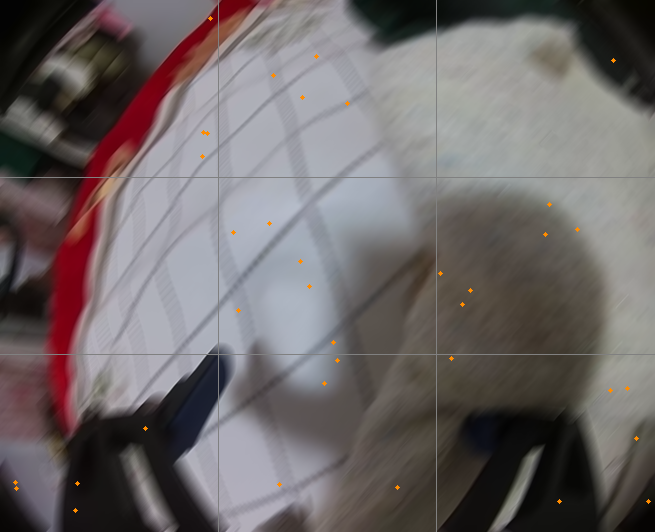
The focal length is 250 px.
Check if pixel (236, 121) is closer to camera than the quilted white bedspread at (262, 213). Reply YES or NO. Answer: NO
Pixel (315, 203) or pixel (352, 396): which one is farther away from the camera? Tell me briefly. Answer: From the camera's viewpoint, the farther of pixel (315, 203) and pixel (352, 396) is pixel (315, 203).
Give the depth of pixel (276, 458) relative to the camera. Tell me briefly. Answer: Pixel (276, 458) has a depth from the camera of 10.9 centimetres.
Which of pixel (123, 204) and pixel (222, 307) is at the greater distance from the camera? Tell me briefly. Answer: Between pixel (123, 204) and pixel (222, 307), the more distant from the lens is pixel (123, 204).
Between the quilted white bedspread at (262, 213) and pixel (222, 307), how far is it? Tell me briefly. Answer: The distance separating pixel (222, 307) and the quilted white bedspread at (262, 213) is roughly 6.2 centimetres.
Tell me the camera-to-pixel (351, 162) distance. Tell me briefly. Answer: From where the picture was taken, pixel (351, 162) is about 13.2 centimetres away.
